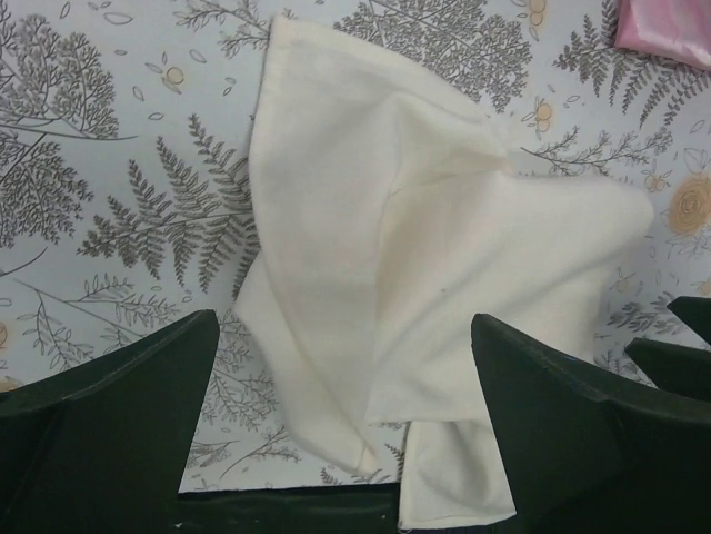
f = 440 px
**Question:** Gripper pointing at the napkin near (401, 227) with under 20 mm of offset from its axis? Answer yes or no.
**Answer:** No

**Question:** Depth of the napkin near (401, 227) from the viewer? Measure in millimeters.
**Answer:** ~232 mm

